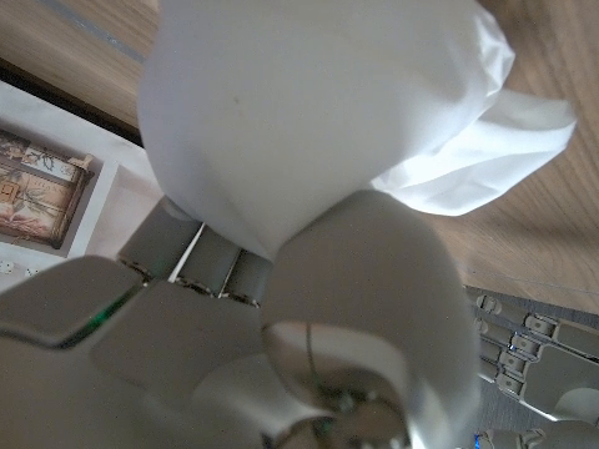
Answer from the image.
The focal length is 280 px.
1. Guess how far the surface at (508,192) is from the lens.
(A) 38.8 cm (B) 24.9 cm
B
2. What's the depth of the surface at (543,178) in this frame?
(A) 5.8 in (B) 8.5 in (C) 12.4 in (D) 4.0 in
B
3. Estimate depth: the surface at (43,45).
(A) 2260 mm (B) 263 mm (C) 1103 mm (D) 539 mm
B
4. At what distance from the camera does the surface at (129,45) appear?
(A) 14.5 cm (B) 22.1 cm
B
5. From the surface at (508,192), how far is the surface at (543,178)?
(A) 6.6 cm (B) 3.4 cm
B
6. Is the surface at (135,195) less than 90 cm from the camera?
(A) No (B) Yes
B
